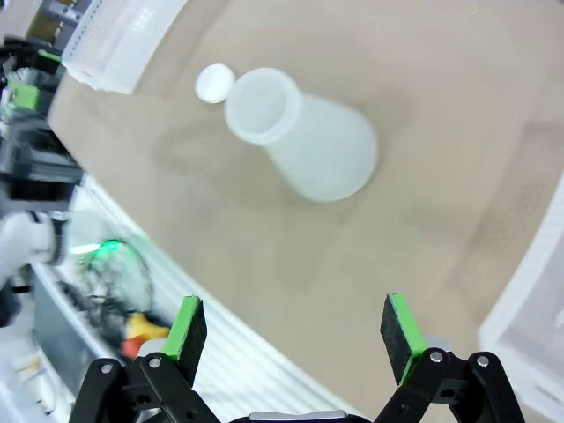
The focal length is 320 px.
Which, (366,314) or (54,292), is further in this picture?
(54,292)

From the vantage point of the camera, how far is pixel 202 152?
15.97 inches

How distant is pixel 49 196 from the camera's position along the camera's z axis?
182.9 cm

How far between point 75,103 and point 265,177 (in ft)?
1.650

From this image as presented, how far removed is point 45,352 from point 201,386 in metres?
0.698

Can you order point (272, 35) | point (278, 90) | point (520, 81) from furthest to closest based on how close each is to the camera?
1. point (272, 35)
2. point (520, 81)
3. point (278, 90)

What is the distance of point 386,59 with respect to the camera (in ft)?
1.021

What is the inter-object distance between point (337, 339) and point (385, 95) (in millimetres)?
271

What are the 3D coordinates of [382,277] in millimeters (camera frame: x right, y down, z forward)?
(101, 65, 315)

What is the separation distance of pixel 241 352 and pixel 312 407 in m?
0.167

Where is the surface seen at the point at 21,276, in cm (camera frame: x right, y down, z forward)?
(-191.9, 45.3, 174.1)

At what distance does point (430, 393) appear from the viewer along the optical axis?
7.3 centimetres

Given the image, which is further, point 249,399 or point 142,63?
point 249,399

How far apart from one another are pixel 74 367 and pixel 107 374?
945 mm

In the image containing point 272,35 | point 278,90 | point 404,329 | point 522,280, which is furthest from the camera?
point 272,35

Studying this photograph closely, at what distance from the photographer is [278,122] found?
7.20 inches

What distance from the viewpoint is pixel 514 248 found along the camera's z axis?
25.9 centimetres

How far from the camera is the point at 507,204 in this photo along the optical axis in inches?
10.36

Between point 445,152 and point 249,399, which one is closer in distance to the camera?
point 445,152

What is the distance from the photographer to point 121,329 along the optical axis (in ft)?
2.231

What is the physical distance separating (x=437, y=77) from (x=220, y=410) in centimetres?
68.7

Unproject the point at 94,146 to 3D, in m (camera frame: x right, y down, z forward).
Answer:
(-0.350, -0.126, 0.513)

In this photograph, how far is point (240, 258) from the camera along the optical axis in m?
0.383
